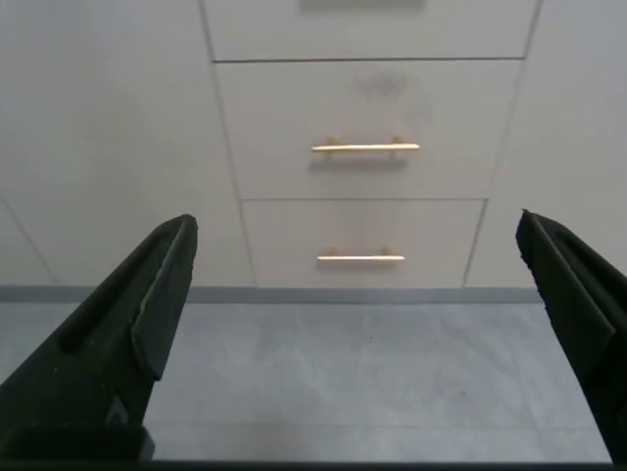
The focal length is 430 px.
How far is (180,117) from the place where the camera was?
618mm

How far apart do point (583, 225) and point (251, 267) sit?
62.0cm

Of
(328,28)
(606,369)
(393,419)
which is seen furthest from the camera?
(393,419)

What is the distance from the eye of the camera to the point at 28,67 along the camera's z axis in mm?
574

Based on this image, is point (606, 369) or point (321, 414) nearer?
point (606, 369)

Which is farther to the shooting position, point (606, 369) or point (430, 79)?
point (430, 79)

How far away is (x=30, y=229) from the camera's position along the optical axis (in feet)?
2.622

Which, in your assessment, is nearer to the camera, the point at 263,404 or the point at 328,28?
the point at 328,28

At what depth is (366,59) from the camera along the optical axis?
0.547m

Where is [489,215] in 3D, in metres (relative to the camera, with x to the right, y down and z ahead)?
(0.307, -0.035, 0.732)

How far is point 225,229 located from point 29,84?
1.162 feet

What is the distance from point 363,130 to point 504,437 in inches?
21.76

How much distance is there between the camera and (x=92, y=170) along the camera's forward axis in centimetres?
69.5

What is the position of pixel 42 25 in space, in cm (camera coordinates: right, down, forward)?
(-33.4, -25.9, 53.5)

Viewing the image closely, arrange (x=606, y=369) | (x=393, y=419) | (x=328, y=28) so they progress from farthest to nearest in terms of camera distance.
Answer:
1. (x=393, y=419)
2. (x=328, y=28)
3. (x=606, y=369)

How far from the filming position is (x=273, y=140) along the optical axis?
640 millimetres

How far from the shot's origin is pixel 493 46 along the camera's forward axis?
20.85 inches

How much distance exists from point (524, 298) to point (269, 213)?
0.558 metres

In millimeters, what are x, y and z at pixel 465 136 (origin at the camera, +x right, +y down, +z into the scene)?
(226, -146, 623)

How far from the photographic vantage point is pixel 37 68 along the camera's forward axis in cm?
57.5

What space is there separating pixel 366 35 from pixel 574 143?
35.7 centimetres

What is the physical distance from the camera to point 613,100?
22.57 inches

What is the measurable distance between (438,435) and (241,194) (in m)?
0.517
